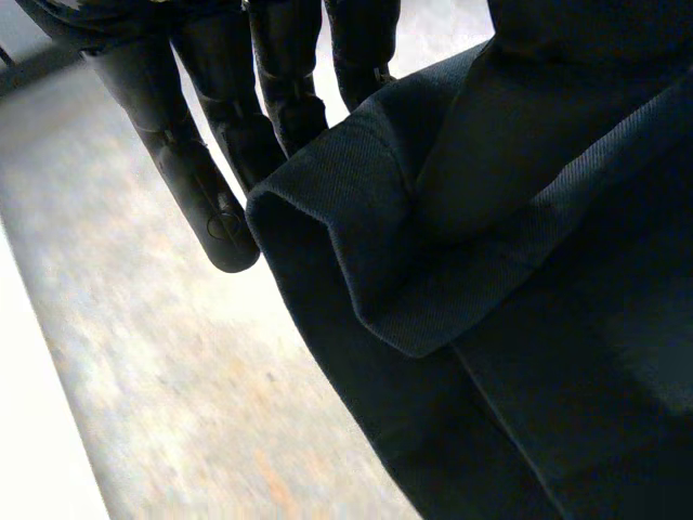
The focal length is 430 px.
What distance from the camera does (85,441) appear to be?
0.67m

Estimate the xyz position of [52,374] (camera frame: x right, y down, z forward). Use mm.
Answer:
(-509, 191, 726)

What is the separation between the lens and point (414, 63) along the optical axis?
3.331ft

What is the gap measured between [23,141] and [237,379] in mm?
841

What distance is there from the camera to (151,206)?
2.892 feet

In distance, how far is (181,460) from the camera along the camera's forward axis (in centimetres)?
63.9

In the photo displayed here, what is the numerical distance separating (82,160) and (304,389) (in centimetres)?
75.2

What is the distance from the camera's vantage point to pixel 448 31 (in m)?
1.05

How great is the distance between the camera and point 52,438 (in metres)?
0.66

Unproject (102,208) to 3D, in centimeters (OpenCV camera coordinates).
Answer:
(-51.8, -11.7, 89.2)

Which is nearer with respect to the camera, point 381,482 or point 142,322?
point 381,482

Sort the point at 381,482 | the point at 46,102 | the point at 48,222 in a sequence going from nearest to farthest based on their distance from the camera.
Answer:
the point at 381,482 < the point at 48,222 < the point at 46,102

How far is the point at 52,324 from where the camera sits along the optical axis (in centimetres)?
77.5

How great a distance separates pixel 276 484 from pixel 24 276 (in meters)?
0.65

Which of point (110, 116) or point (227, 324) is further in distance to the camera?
point (110, 116)

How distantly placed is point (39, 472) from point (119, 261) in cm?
37.3

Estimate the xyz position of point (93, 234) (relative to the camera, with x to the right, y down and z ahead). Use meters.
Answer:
(-0.518, -0.060, 0.861)

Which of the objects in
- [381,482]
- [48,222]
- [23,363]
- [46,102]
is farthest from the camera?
[46,102]

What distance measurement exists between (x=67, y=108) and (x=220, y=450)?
3.095 feet

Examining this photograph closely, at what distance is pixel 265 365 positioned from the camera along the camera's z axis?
695 mm

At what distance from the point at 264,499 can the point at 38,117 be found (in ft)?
3.49

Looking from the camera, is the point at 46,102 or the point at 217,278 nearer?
the point at 217,278

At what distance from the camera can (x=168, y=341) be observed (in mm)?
733
